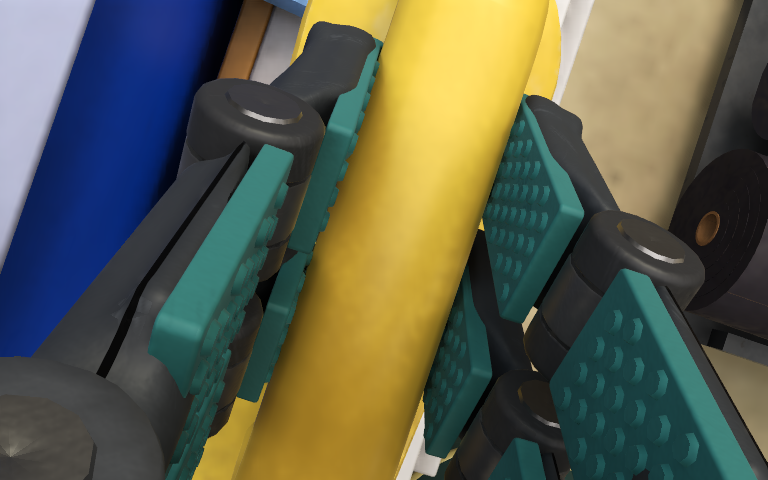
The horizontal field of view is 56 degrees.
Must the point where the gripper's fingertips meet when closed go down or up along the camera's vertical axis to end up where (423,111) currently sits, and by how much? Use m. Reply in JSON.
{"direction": "up", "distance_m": 0.018}

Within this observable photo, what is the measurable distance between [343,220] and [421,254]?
0.047 feet

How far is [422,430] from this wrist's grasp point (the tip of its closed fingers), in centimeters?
26.5

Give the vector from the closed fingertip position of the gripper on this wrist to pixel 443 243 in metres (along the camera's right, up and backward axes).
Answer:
(0.007, -0.003, 0.008)

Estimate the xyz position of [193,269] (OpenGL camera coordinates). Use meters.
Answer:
(-0.015, -0.002, -0.057)

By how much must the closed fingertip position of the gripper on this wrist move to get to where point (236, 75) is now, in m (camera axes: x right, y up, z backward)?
(-0.076, 0.079, -0.230)

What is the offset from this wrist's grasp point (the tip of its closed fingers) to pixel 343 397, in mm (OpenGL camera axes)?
(-10, -29, 11)

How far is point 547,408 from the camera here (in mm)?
106

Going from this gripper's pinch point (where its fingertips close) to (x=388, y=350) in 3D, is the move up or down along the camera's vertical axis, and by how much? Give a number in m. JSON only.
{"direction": "down", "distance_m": 0.021}

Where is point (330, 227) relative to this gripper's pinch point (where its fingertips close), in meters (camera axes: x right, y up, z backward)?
(-0.012, -0.001, 0.007)

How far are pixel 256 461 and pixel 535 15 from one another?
0.293 feet

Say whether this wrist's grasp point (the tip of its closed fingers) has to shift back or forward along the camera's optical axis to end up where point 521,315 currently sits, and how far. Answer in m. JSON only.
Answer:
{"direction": "back", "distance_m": 0.025}

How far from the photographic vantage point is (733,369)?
175.7 centimetres

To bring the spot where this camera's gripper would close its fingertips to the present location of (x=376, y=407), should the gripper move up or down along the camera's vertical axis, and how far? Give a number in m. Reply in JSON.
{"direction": "down", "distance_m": 0.031}

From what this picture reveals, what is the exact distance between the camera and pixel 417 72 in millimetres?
119

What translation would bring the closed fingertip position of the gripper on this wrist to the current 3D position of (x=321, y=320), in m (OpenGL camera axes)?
(-0.013, -0.016, 0.010)

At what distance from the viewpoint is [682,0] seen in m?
1.724

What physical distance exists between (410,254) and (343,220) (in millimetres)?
13

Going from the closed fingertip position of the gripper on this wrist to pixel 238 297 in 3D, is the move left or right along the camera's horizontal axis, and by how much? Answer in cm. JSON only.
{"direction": "left", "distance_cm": 1.7}

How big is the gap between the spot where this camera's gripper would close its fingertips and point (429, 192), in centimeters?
1.2
